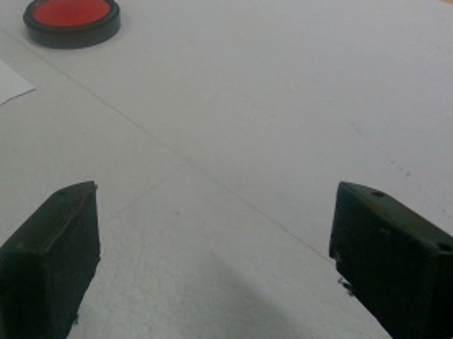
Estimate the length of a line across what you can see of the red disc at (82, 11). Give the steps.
Actual span ≈ 5.5 cm
Edge pixels: (35, 11), (109, 11)
Apparent span = 109 − 35 = 74 px
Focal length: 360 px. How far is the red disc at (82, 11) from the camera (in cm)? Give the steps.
Depth = focal length × actual span / apparent span = 360 × 5.5 / 74 = 26.8 cm
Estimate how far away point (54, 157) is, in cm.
17.7
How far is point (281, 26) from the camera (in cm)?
27.0
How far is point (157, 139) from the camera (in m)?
0.19
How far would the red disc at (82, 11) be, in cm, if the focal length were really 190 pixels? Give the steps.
Depth = focal length × actual span / apparent span = 190 × 5.5 / 74 = 14.1 cm
